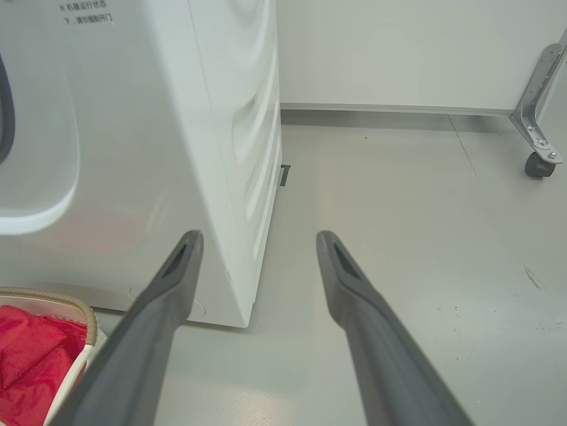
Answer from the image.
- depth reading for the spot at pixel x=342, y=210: 68.7 centimetres
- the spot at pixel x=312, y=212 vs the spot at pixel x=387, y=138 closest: the spot at pixel x=312, y=212
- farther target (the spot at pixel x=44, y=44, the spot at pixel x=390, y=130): the spot at pixel x=390, y=130
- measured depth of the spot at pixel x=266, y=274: 56.1 centimetres
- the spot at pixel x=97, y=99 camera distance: 18.5 centimetres
